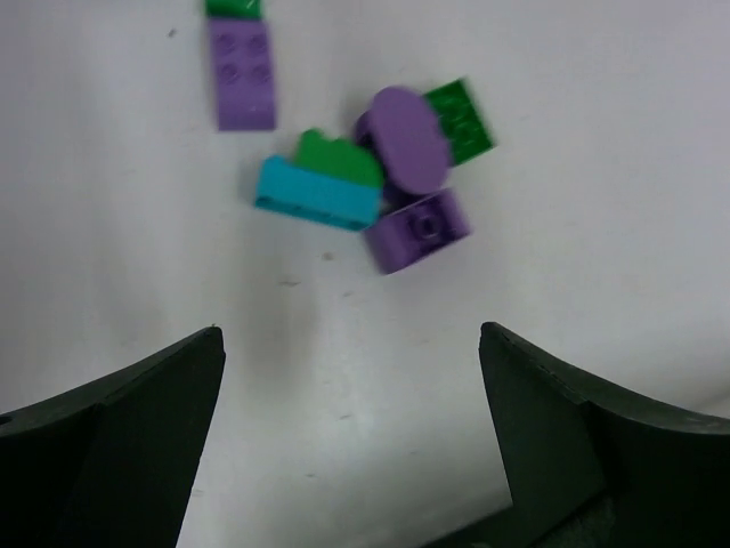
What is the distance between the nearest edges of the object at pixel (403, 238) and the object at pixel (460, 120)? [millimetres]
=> 15 mm.
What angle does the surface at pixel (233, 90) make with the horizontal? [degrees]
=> 3°.
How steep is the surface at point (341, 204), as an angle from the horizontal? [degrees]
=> 3°.
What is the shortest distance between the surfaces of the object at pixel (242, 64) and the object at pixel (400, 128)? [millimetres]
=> 46 mm.
